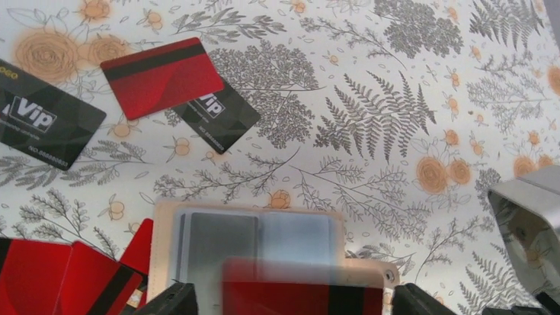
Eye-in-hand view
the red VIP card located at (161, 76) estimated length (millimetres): 84
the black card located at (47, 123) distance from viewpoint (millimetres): 241
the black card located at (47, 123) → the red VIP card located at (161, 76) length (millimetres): 92
